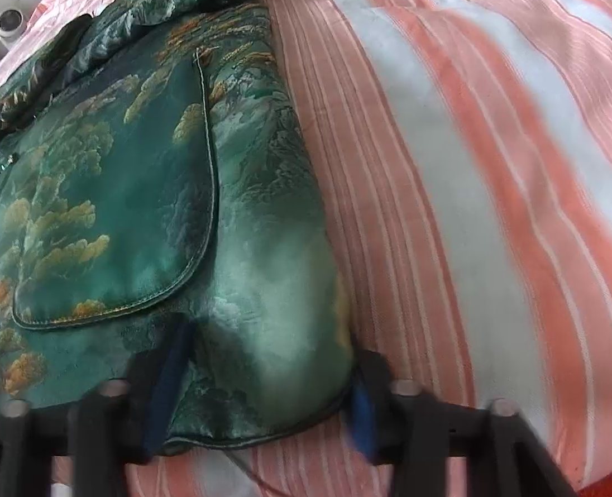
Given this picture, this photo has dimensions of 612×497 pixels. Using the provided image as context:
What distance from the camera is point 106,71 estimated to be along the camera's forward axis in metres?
0.239

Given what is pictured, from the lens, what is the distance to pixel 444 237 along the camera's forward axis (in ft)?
0.430

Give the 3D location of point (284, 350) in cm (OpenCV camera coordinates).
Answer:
(-0.6, 2.9, 9.5)

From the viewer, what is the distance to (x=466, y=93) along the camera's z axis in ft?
0.509

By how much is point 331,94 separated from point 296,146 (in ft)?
0.213

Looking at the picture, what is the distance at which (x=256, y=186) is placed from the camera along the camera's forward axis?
0.120 metres

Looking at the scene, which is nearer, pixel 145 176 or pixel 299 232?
pixel 299 232

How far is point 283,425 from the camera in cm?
8.9

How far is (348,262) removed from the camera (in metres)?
0.137

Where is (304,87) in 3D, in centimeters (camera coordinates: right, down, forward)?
(0.1, -9.4, 18.6)

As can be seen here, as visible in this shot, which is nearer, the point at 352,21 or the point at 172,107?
the point at 172,107

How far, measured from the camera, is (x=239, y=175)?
0.123 m

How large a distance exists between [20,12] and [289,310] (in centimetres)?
262.3

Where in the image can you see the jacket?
(118, 207)

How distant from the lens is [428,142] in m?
0.150

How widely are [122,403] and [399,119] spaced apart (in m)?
0.163

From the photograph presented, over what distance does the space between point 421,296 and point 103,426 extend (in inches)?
4.38

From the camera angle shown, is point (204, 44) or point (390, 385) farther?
point (204, 44)
